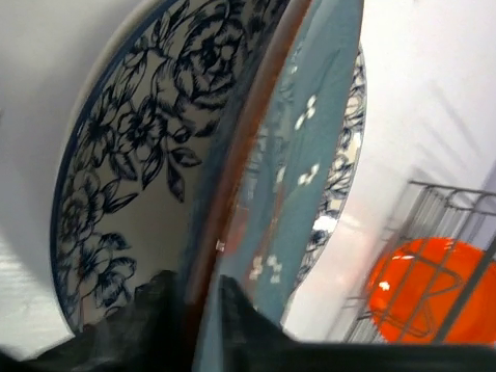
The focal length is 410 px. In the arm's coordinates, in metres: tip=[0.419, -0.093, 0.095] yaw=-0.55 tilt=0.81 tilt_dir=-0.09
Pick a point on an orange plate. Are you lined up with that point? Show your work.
Orange plate: pixel (485, 318)
Going straight down, the gripper lands at: (92, 209)
Error right in the image ≈ 0.382 m
Error up in the image ≈ -0.225 m
Image right, in the arm's axes = (cos(yaw), sin(yaw)) = (cos(-0.55), sin(-0.55)) = (0.853, -0.523)
Image up, in the arm's axes = (-sin(yaw), cos(yaw)) = (0.523, 0.853)
Move = error right · image right + error up · image up = 0.382 · (0.853, -0.523) + (-0.225) · (0.523, 0.853) = (0.208, -0.392) m
New position = tip + move = (0.419, -0.093) + (0.208, -0.392) = (0.627, -0.485) m
Distance to move = √(0.208² + (-0.392)²) = 0.444 m
Lined up (within 0.02 m)? 0.444 ≥ 0.02, so no
